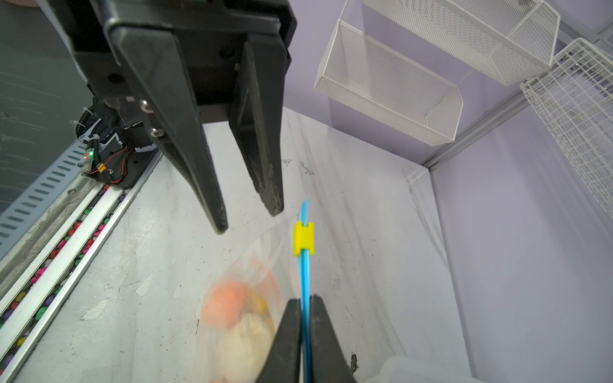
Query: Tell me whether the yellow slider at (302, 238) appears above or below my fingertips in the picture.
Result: Above.
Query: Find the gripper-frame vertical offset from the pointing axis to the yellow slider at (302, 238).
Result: Up 2.4 centimetres.
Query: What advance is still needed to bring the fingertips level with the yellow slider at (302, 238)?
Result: 1.4 centimetres.
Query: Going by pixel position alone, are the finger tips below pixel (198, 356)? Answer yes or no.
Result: No.
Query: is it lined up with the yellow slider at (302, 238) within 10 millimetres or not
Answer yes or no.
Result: No.
